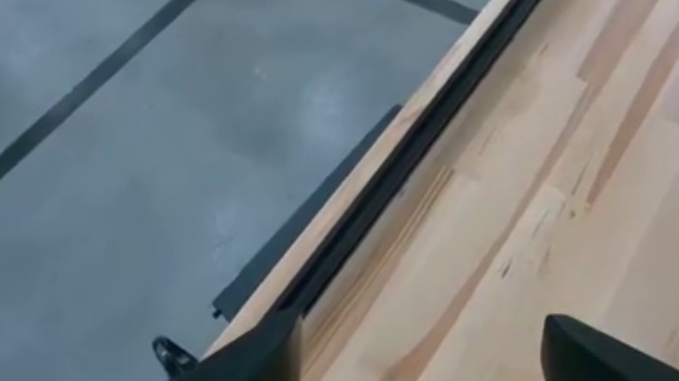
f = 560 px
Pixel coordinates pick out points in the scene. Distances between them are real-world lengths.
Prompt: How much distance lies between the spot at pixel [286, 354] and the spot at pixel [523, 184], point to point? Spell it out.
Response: forty-one centimetres

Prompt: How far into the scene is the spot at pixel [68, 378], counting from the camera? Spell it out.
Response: one hundred thirty-four centimetres

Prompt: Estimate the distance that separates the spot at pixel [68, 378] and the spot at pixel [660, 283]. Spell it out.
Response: one hundred thirty-four centimetres

